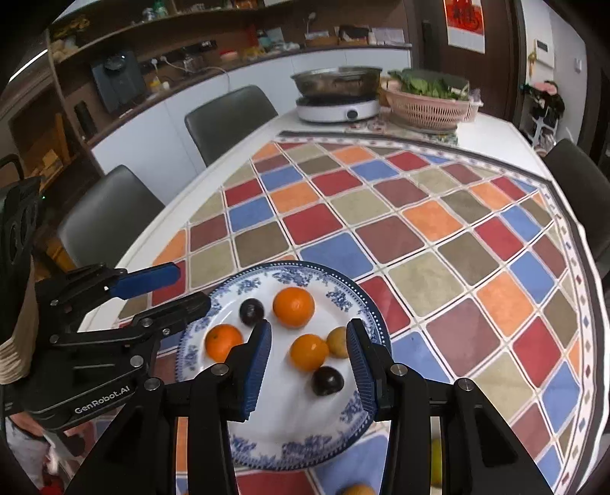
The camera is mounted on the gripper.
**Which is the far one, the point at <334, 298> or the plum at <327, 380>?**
point at <334, 298>

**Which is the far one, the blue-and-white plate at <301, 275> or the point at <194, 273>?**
point at <194, 273>

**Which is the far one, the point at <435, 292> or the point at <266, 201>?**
point at <266, 201>

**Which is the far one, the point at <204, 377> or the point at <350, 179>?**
point at <350, 179>

